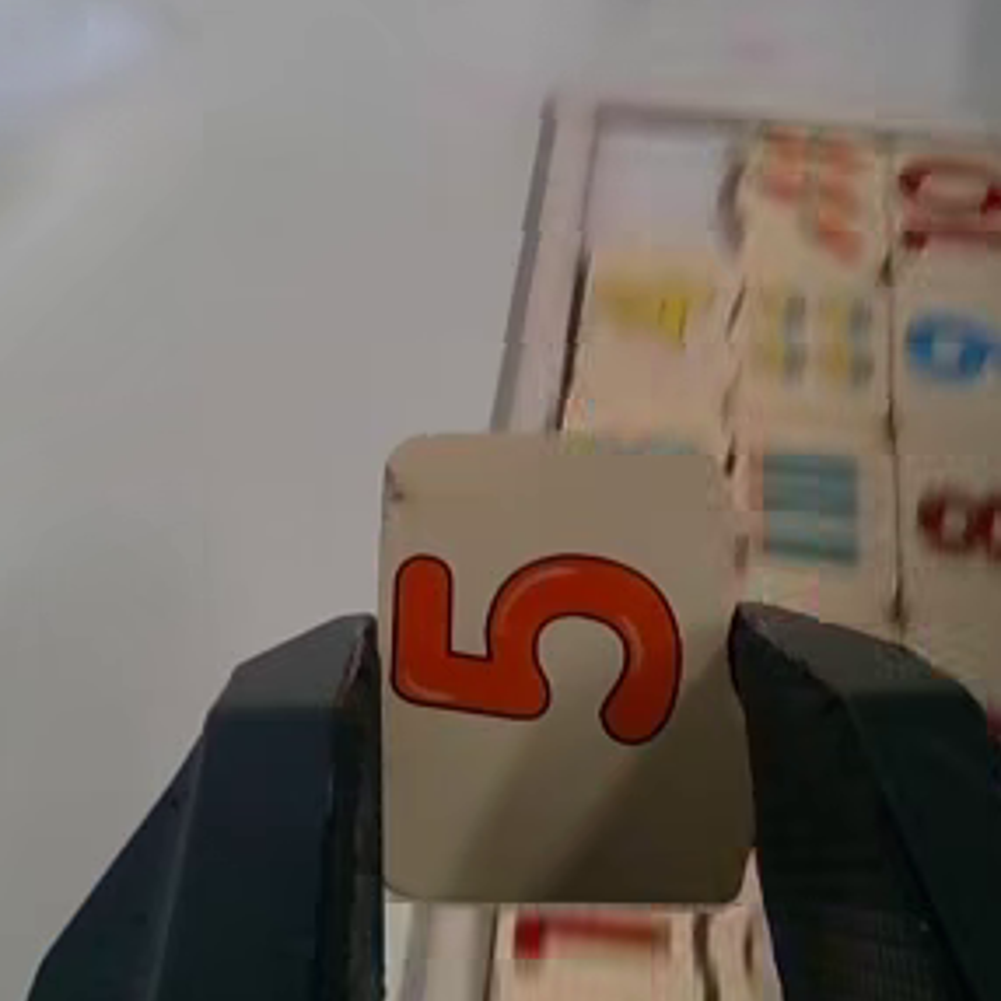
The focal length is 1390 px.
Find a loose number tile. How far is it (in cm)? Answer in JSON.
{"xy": [561, 673], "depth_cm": 9.8}
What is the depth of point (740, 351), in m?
0.244
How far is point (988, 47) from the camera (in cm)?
29.5
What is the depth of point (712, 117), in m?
0.283
